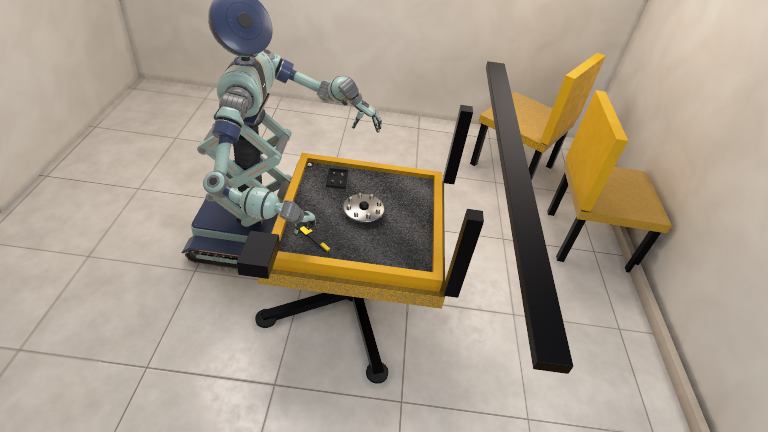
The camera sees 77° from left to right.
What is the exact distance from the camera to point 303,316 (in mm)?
2541

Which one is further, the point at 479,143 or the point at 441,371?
the point at 479,143

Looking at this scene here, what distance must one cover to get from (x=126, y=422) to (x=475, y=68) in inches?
129.30

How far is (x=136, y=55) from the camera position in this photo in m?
4.019

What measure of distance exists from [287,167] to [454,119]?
5.128 feet

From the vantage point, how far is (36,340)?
2283 mm

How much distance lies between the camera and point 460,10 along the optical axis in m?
3.550

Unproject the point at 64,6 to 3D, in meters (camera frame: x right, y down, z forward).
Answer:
(-2.088, -1.369, 3.141)

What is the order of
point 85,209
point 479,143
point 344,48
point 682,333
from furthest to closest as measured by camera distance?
point 344,48, point 479,143, point 85,209, point 682,333

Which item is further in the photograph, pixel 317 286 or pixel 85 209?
pixel 85 209

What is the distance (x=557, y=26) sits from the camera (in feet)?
11.702

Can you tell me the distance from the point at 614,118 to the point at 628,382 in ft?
4.511

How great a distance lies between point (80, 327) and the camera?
235.7 cm

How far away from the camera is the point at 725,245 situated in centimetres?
231.7

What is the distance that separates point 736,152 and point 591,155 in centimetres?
65.6

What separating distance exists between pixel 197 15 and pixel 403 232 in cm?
272.5

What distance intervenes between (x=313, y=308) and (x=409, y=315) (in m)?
0.521

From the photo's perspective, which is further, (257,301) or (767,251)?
(257,301)

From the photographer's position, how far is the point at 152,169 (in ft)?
10.759

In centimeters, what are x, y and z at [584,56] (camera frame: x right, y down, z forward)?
(154.3, -122.8, 369.9)

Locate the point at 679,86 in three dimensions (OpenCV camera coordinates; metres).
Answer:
(1.769, -0.775, 2.877)

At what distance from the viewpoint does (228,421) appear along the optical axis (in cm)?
210.2

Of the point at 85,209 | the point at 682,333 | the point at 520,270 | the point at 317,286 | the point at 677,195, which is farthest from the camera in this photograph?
the point at 85,209
